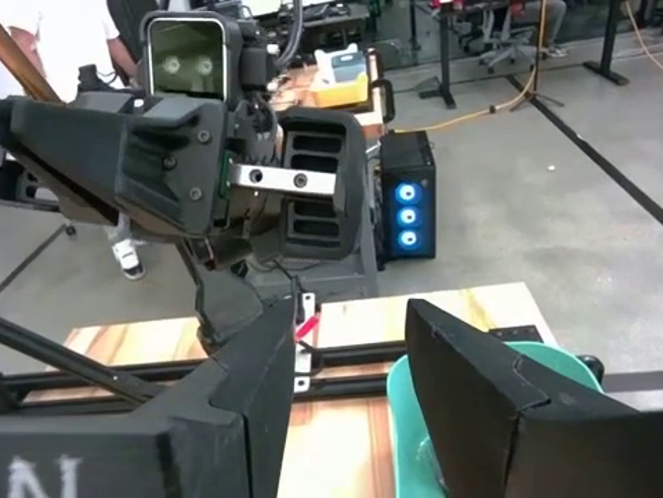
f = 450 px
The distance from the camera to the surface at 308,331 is 26.0 in.
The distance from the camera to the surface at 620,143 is 113.2 in.
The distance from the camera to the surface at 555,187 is 100.9 in.
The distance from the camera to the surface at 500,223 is 92.6 in.
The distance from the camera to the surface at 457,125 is 140.9 in.
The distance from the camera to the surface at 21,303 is 95.5 in.
